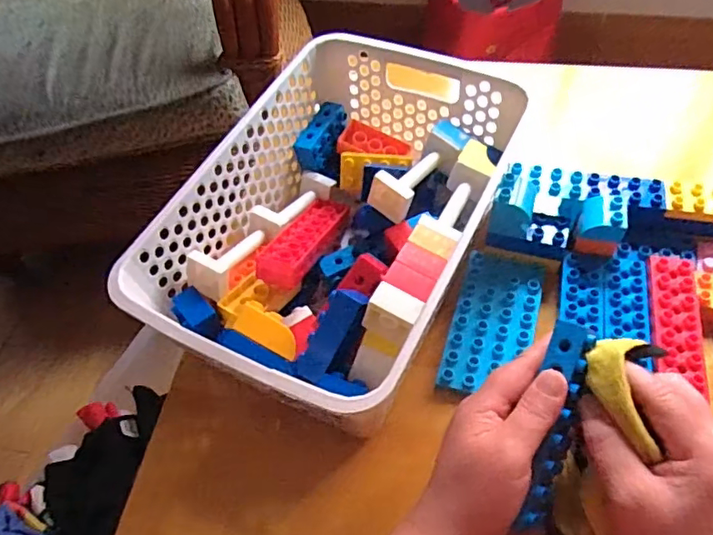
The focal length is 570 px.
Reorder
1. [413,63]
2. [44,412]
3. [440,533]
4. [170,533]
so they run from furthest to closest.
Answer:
1. [44,412]
2. [413,63]
3. [170,533]
4. [440,533]

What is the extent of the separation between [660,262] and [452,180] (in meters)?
0.173

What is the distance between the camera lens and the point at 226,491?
0.405 meters

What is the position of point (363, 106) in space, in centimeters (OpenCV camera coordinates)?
(0.7, -15.4, 54.5)

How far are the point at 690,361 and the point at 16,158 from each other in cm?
84.0

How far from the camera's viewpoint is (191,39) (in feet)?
2.715

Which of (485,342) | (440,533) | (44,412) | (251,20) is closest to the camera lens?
(440,533)

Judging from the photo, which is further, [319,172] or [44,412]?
[44,412]

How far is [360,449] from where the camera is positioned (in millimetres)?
413

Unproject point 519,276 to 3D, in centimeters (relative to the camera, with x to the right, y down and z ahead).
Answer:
(13.3, 0.7, 46.6)

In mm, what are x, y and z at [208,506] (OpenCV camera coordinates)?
(-104, 167, 399)

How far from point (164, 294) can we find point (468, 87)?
0.297m

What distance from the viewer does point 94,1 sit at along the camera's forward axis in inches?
34.62

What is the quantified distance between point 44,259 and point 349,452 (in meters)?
0.977

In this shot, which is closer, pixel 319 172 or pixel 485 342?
pixel 485 342

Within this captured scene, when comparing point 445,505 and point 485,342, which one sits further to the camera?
point 485,342

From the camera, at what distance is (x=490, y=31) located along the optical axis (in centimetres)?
109.4

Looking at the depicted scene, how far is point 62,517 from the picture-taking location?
577 millimetres

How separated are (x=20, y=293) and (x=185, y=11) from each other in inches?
25.36

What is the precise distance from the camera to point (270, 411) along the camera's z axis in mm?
430

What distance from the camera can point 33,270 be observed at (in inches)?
44.67

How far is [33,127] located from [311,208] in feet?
1.619

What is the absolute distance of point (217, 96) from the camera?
2.562ft
